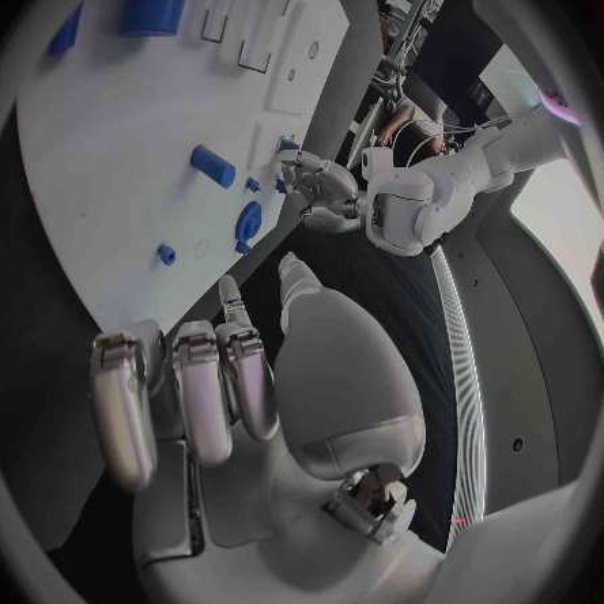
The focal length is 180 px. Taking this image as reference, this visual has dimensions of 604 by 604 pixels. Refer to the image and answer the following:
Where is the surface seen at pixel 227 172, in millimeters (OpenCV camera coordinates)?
(-53, -77, 115)

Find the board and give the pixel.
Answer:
(117, 140)

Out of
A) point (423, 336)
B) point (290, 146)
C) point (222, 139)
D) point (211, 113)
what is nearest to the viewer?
point (211, 113)

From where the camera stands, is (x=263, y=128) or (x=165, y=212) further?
(x=263, y=128)

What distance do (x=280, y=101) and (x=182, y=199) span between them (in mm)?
154

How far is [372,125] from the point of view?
4.371 ft

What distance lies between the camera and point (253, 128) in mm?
171

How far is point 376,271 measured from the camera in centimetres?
148.5

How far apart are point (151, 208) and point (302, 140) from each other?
29.6 centimetres

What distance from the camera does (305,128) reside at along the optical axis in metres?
0.28

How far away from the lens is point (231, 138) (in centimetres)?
14.8

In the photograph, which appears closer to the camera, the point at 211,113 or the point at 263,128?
the point at 211,113

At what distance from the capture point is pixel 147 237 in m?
0.11

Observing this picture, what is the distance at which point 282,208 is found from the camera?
1.432ft

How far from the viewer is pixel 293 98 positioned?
18.8cm

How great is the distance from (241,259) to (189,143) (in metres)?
0.27

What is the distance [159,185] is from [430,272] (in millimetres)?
3104

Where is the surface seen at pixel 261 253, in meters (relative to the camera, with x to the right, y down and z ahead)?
(-0.106, -0.103, 0.474)
